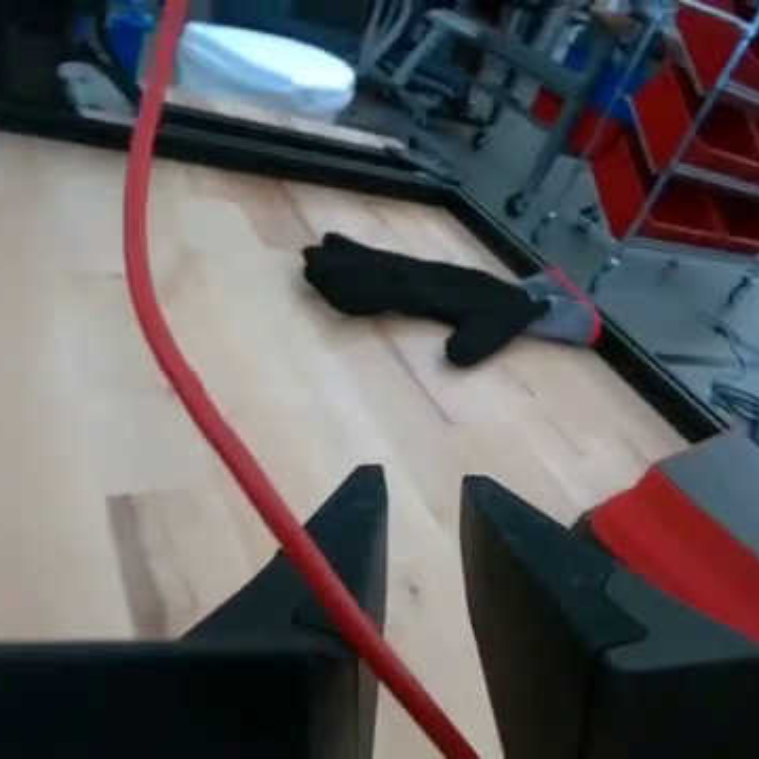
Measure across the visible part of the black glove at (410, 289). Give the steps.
Real span ~ 13.9 cm
Edge pixels: (317, 247), (512, 337)
Span in the image = sqrt((512 - 317)**2 + (337 - 247)**2) = 215 px
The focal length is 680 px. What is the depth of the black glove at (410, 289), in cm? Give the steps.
Distance = focal length * real span / span in the image = 680 * 13.9 / 215 = 44.0 cm
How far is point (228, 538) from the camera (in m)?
0.247
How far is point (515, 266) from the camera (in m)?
0.564
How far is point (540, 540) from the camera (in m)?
0.080
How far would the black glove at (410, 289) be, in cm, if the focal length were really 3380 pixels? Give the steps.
Distance = focal length * real span / span in the image = 3380 * 13.9 / 215 = 218.5 cm
